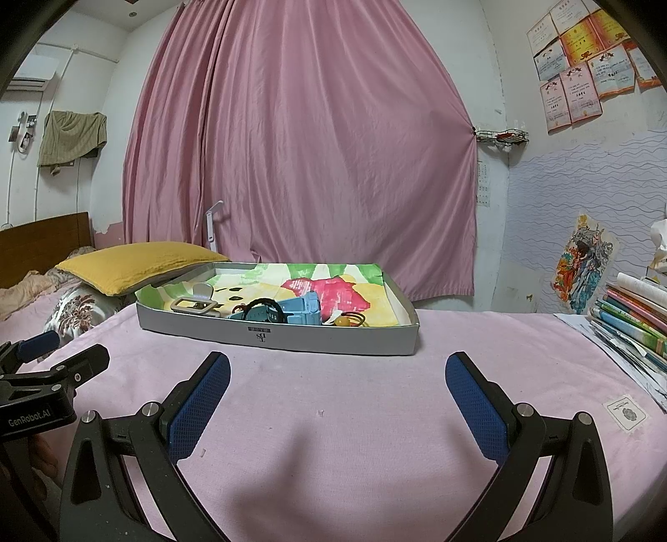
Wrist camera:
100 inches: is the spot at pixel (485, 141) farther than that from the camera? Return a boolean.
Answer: False
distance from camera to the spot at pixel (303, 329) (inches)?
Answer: Close to 9.6 inches.
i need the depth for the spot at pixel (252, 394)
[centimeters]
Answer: Estimated at 18.8 centimeters.
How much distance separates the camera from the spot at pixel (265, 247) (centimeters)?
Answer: 146.0 centimeters or so.
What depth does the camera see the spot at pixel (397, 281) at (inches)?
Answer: It's roughly 55.0 inches from the lens.
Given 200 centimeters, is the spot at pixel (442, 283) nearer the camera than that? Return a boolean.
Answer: True
